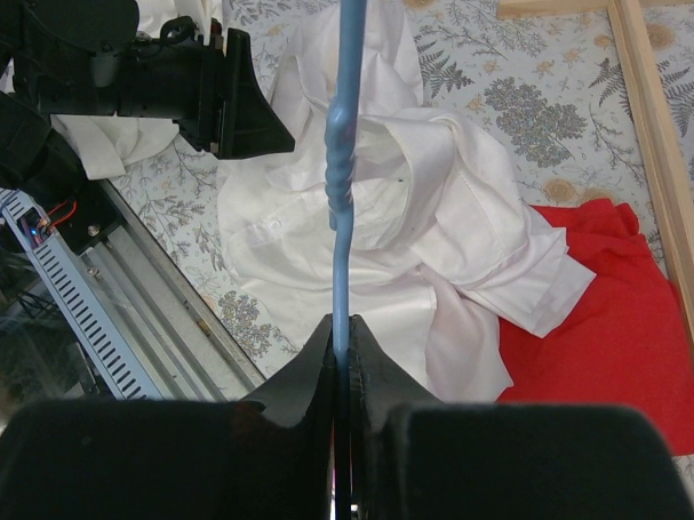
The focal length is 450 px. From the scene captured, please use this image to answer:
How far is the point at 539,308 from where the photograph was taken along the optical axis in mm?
388

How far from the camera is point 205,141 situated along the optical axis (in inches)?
14.10

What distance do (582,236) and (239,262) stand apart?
33.1 centimetres

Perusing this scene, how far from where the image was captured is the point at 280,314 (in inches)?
17.24

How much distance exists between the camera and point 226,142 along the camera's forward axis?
1.189 feet

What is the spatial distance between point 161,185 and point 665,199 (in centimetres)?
55.1

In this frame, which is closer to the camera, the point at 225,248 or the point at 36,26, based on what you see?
the point at 36,26

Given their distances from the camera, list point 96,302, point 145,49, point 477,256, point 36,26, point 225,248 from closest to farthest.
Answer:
point 36,26 < point 145,49 < point 477,256 < point 225,248 < point 96,302

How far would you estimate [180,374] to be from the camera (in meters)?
0.460

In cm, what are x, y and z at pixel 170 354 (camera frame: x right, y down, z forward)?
(-18.6, 10.0, 47.1)

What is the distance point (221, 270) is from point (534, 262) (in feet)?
1.055

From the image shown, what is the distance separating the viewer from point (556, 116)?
1.653 ft

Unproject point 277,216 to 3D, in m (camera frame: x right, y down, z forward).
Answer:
(-0.071, -0.044, 0.454)

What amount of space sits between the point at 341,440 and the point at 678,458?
403 millimetres

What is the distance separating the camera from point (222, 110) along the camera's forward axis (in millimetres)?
349

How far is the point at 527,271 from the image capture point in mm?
376

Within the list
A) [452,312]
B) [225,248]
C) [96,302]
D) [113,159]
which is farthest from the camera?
[113,159]

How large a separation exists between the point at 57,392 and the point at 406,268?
97.7cm

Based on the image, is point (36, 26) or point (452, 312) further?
point (452, 312)

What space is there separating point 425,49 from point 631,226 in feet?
1.058

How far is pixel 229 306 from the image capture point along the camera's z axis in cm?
48.0

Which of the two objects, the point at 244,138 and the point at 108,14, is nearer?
the point at 108,14

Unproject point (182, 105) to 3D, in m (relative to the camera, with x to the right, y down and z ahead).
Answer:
(-0.125, -0.117, 0.338)
